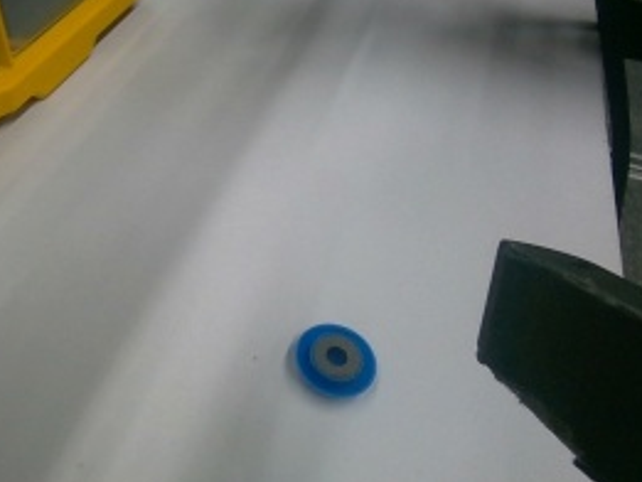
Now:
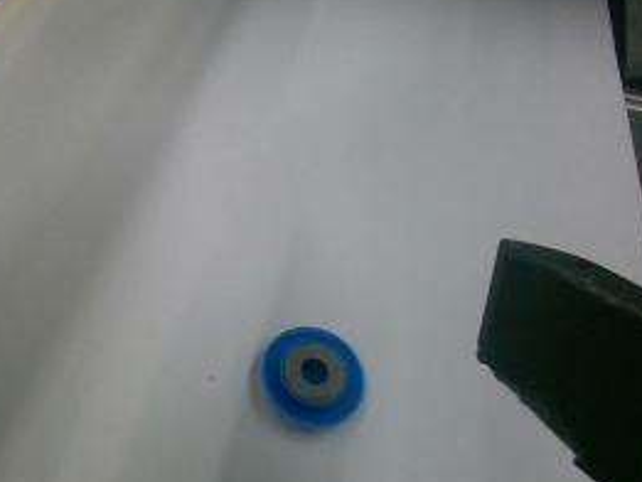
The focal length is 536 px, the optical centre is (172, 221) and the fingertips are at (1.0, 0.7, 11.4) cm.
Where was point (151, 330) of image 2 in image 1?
[208, 320]
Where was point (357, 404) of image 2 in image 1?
[370, 383]
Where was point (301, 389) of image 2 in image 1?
[326, 368]
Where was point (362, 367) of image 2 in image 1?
[375, 356]
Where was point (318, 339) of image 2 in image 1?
[339, 333]
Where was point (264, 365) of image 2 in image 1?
[297, 349]
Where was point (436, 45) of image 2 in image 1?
[449, 115]
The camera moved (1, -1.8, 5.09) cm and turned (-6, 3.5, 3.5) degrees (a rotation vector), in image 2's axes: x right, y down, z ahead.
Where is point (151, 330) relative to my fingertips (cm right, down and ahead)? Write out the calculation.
Match in image 1: (208, 320)
Lens distortion: small
Without the rotation = (208, 320) rotated by (6, -3.5, -3.5) degrees = (179, 261)
Parallax in y = 261 − 330 = -69 px
Pixels from centre = 261 − 221 = 40 px
Depth = (focal length × move down − pixels from centre × move ahead) / parallax = (536 × (-1.8) − 40 × 5.09) / (-69) = (-964.8 − 203.6) / (-69) = -1168.4 / (-69) = 16.9 cm
Right of the camera = (x − centre x) × depth / focal length = (151 − 172) × 16.9 / 536 = -0.7 cm
Down from the camera = (y − centre y) × depth / focal length = (330 − 221) × 16.9 / 536 = 3.4 cm
From the fingertips = (right, down, depth) − fingertips = (-0.7, 3.4, 16.9) − (1.0, 0.7, 11.4) = (-1.7, 2.7, 5.5) cm
Would the fingertips close on that exact spot? no
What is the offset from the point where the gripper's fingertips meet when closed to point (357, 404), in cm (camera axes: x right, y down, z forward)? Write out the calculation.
Match in image 1: (370, 383)
Lens distortion: small
Without the rotation = (370, 383) rotated by (6, -3.5, -3.5) degrees = (337, 310)
Parallax in y = 310 − 404 = -94 px
Pixels from centre = 310 − 221 = 89 px
Depth = (focal length × move down − pixels from centre × move ahead) / parallax = (536 × (-1.8) − 89 × 5.09) / (-94) = (-964.8 − 453.01) / (-94) = -1417.81 / (-94) = 15.1 cm
Right of the camera = (x − centre x) × depth / focal length = (357 − 172) × 15.1 / 536 = 5.2 cm
Down from the camera = (y − centre y) × depth / focal length = (404 − 221) × 15.1 / 536 = 5.2 cm
From the fingertips = (right, down, depth) − fingertips = (5.2, 5.2, 15.1) − (1.0, 0.7, 11.4) = (4.2, 4.5, 3.7) cm
Would the fingertips close on that exact spot? no
